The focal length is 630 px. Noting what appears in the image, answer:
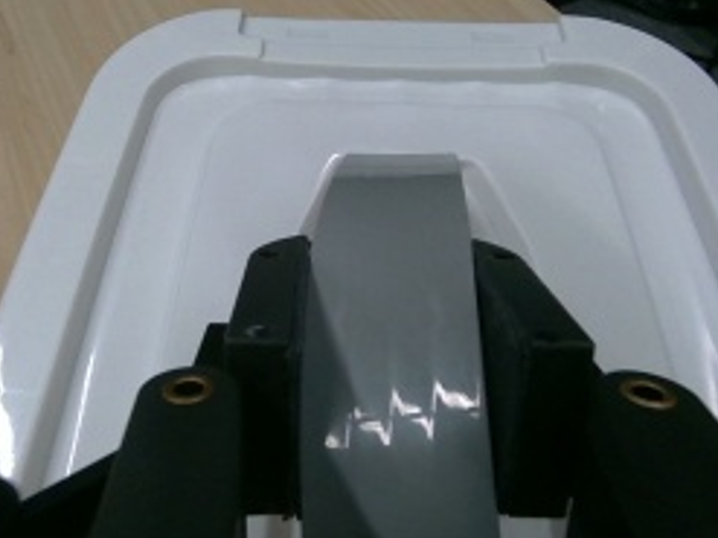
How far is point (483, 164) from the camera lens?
0.17m

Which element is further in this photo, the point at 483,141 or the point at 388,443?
the point at 483,141

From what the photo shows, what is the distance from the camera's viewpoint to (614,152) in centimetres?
17.5

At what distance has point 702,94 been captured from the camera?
175 mm

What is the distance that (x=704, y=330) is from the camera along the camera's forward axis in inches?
5.16

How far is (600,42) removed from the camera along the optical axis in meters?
0.18

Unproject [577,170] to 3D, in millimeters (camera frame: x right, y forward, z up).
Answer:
(58, 172, 27)

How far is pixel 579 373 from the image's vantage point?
0.07m

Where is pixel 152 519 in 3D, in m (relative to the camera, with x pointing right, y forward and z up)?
(-0.017, 0.052, -0.021)

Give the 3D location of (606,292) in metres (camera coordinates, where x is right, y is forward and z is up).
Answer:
(0.055, 0.146, -0.005)

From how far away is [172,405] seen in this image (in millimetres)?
66

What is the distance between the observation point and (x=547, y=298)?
8.2 centimetres

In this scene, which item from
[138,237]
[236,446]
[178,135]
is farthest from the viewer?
[178,135]

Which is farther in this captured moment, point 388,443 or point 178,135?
point 178,135

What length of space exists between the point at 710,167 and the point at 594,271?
4.0 cm

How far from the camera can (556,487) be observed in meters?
0.08

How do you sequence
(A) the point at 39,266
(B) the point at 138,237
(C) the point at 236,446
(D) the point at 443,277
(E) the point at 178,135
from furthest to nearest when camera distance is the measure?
1. (E) the point at 178,135
2. (B) the point at 138,237
3. (A) the point at 39,266
4. (D) the point at 443,277
5. (C) the point at 236,446

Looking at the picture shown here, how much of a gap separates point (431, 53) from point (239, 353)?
13.3cm

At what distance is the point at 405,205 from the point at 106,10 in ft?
1.20

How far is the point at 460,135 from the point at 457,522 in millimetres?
121

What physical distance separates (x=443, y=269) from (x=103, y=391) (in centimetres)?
6.7

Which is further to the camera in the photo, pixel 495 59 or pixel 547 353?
pixel 495 59

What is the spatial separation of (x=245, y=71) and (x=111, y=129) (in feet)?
0.14
